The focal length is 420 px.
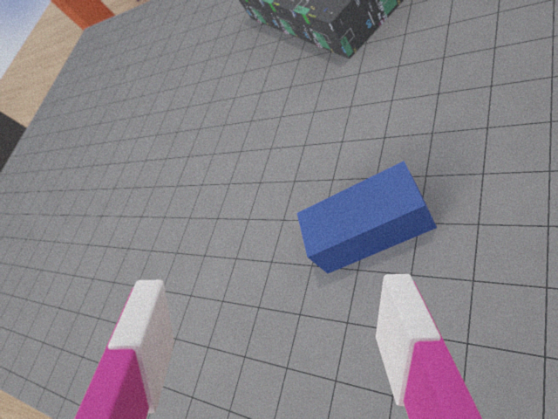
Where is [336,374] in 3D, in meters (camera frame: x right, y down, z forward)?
(0.039, 0.111, 0.282)

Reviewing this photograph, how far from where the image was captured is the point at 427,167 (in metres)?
0.318

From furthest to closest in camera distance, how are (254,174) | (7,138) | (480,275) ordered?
(7,138) > (254,174) > (480,275)

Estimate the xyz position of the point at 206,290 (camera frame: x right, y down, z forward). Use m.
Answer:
(-0.065, 0.072, 0.377)

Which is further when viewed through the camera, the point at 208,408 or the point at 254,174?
the point at 254,174

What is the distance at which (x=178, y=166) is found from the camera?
1.599 feet

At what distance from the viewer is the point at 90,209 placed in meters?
0.544

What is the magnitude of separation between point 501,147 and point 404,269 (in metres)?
0.110

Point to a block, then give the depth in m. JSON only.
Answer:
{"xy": [364, 219], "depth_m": 0.285}

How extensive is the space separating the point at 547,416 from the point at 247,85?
0.412 m

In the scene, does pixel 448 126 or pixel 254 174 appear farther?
pixel 254 174

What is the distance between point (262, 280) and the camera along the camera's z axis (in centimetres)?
34.9

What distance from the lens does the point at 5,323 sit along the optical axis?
524 millimetres

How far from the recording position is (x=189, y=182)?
462 millimetres

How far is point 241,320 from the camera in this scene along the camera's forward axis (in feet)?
1.122

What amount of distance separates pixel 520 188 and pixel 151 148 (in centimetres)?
41.8

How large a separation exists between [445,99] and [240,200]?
20.2cm

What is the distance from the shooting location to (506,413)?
0.225m
